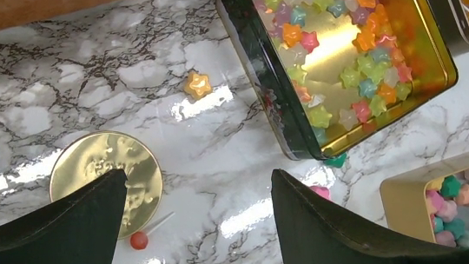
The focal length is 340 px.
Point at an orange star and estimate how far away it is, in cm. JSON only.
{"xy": [196, 82], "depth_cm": 27.9}
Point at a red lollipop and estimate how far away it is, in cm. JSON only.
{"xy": [137, 240], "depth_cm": 25.9}
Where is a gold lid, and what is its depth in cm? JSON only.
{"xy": [84, 164], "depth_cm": 25.2}
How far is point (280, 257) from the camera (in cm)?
30.4
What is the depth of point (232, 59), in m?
0.306
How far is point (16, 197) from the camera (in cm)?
24.7
